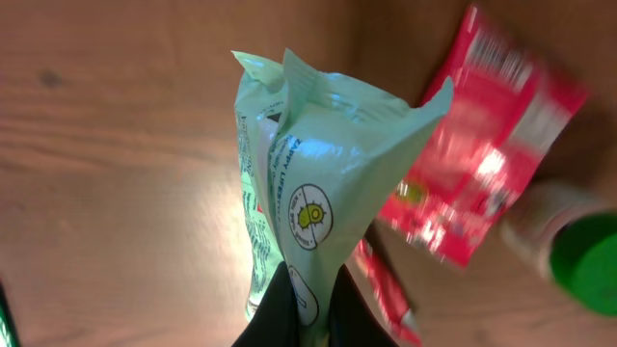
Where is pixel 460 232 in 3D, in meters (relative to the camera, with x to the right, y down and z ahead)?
(0.118, 0.046, 0.238)

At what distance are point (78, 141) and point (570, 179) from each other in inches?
16.22

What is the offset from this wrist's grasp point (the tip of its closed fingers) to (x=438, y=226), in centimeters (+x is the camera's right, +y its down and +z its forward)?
(10.2, 0.7, 14.5)

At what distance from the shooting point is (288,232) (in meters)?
0.079

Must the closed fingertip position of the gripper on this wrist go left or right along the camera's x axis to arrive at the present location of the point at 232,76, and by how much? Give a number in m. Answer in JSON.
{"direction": "left", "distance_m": 0.056}

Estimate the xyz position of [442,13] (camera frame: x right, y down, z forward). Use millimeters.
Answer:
(97, -113, 221)

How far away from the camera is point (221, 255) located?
295 millimetres

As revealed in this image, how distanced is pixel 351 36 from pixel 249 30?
75 mm

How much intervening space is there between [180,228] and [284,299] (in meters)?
0.243

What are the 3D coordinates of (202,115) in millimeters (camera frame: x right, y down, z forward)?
(-83, -46, 251)

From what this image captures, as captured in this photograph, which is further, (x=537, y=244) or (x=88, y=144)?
(x=88, y=144)

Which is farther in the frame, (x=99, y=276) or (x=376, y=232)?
(x=99, y=276)

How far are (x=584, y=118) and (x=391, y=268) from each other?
196mm

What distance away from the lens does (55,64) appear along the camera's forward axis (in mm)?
241

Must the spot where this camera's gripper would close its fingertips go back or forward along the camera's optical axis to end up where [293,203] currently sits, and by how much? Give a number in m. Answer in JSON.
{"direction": "back", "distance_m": 0.018}

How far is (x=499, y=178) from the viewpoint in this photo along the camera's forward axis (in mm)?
217

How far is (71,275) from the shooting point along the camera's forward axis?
1.014 ft

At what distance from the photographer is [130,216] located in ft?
0.931

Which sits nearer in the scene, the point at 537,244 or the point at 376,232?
the point at 537,244

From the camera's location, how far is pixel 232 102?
0.247m

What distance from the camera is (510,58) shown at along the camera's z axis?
0.200 metres

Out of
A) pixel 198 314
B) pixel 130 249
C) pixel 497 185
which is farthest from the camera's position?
pixel 198 314

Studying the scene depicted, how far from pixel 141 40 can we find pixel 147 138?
76mm

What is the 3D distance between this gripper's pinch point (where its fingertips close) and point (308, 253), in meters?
0.026

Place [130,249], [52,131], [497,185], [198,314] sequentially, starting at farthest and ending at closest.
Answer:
[198,314] → [130,249] → [52,131] → [497,185]

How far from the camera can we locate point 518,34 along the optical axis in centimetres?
22.3

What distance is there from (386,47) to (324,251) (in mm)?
200
